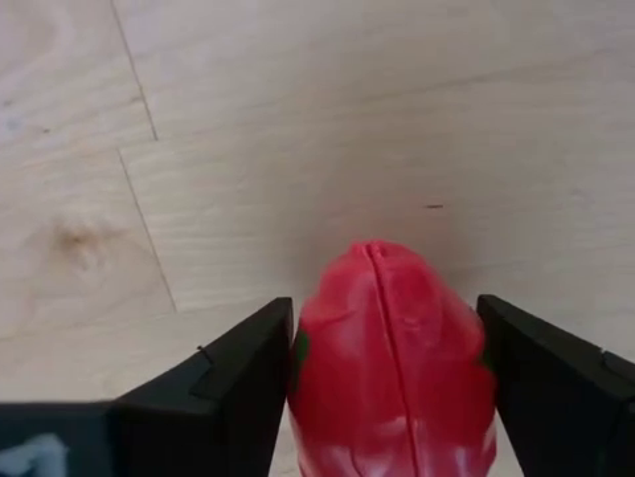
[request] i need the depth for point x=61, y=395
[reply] 5.6 in
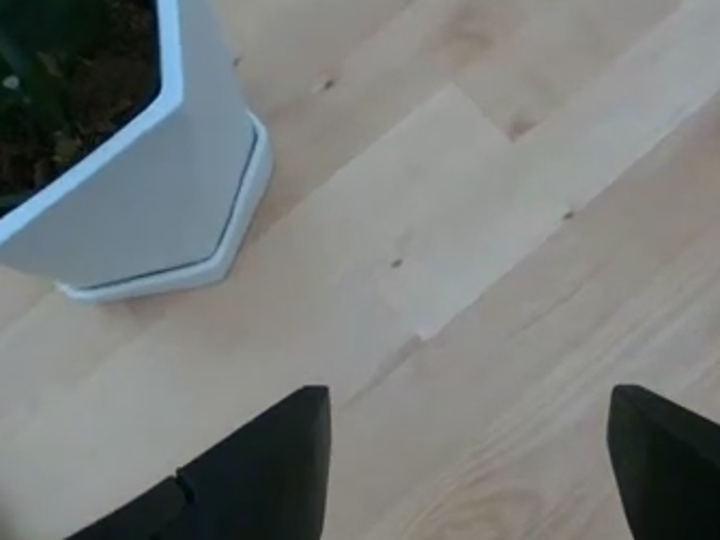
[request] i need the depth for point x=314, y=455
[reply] 3.6 in
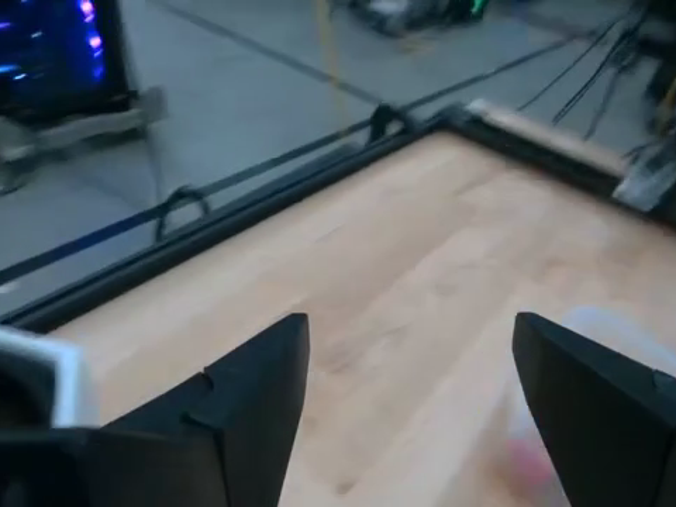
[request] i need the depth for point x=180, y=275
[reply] 17.0 in
